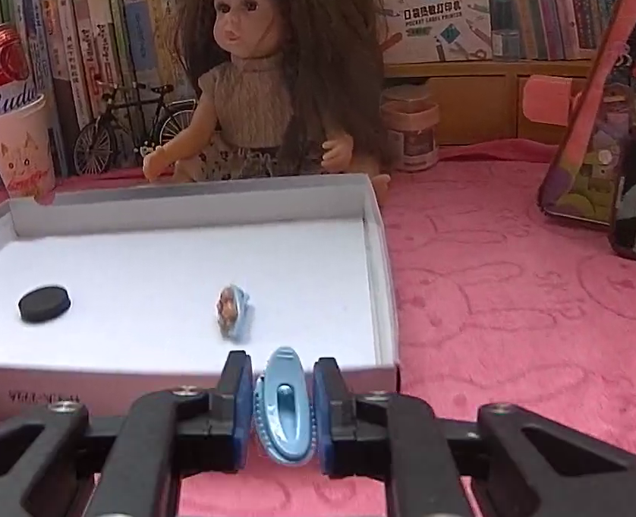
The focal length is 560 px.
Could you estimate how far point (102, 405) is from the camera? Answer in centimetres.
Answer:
Approximately 22 centimetres.
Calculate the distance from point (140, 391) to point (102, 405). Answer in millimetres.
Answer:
Approximately 22 millimetres.
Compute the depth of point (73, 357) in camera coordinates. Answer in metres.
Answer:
Approximately 0.28 metres.
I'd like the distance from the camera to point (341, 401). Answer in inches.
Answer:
Approximately 4 inches.
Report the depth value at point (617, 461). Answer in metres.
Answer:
Approximately 0.07 metres.
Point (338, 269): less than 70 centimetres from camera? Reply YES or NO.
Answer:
YES.
